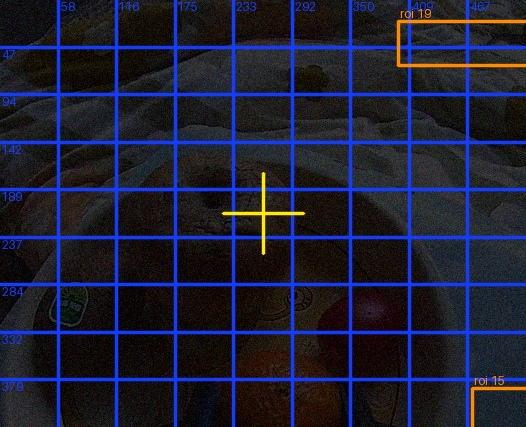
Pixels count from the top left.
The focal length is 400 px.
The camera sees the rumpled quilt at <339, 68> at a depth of 57 cm.
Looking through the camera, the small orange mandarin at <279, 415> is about 9 cm away.
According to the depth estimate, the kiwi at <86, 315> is 15 cm from the camera.
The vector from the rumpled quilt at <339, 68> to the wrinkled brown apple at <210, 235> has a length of 51 cm.
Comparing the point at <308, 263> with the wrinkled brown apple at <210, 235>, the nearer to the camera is the wrinkled brown apple at <210, 235>.
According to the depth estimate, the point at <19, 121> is 67 cm from the camera.
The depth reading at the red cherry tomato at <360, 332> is 14 cm.
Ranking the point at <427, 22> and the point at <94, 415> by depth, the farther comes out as the point at <427, 22>.
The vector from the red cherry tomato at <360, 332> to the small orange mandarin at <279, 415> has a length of 6 cm.
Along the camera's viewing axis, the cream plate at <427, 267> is 14 cm out.
